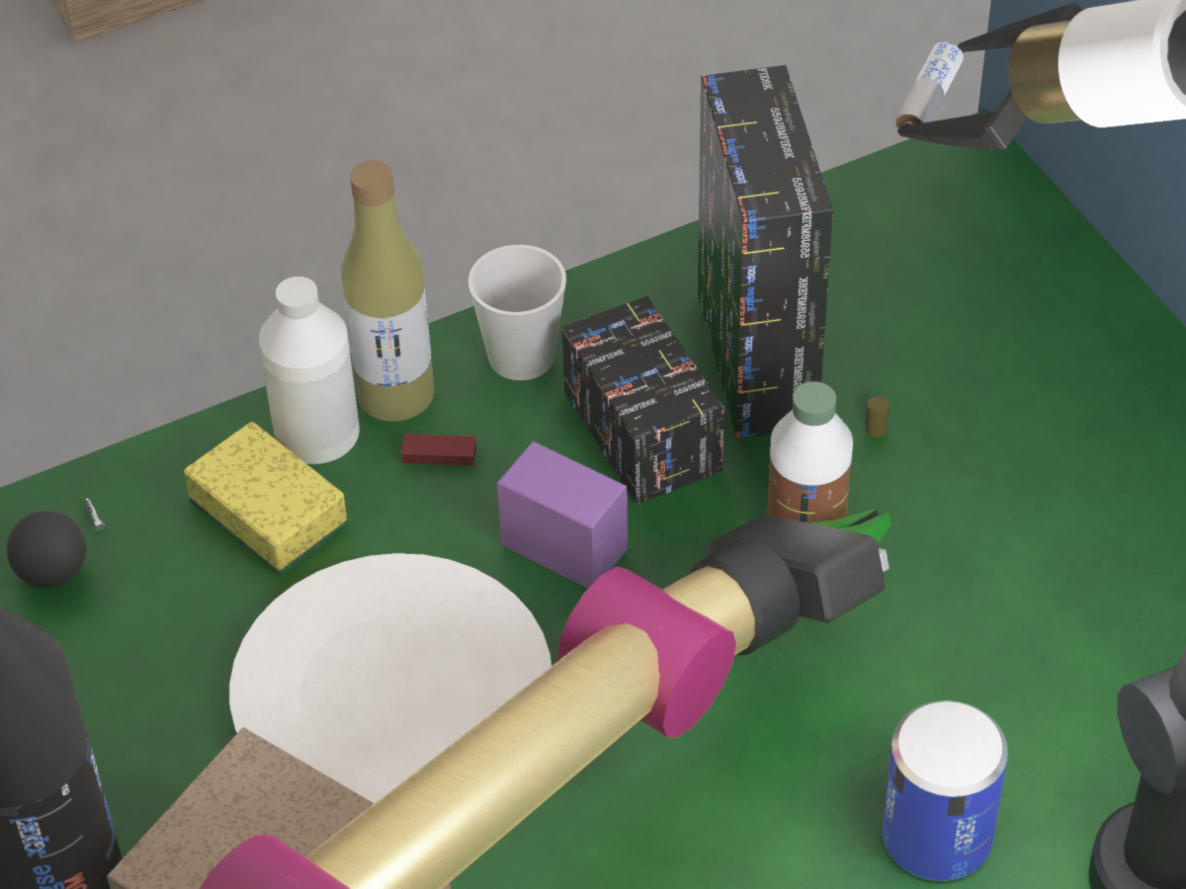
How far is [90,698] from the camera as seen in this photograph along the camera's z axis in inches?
75.55

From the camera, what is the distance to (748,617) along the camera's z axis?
5.868ft

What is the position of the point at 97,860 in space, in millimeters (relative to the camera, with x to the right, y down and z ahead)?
(-321, 270, 1764)

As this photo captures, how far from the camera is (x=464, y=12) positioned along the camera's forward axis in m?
3.37

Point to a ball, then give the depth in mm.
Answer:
(46,548), 1944 mm

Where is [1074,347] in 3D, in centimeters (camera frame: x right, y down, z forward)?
(37.5, -7.6, 211.9)

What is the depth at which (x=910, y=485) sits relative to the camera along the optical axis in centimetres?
203.2

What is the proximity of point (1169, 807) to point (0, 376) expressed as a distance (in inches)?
65.65

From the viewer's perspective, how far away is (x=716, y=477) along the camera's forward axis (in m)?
2.04

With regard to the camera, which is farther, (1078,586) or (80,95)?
(80,95)

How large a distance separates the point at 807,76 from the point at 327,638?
152.6 centimetres

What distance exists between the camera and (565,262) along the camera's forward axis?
3.08m

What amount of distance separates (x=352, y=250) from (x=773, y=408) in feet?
1.11

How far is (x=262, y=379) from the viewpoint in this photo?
2.98 m

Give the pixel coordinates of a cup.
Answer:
(519,308)

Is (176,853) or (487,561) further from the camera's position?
(487,561)

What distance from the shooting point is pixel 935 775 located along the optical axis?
68.21 inches

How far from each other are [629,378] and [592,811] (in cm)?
33.7

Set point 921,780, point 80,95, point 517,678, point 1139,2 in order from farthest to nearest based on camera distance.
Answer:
point 80,95
point 517,678
point 921,780
point 1139,2
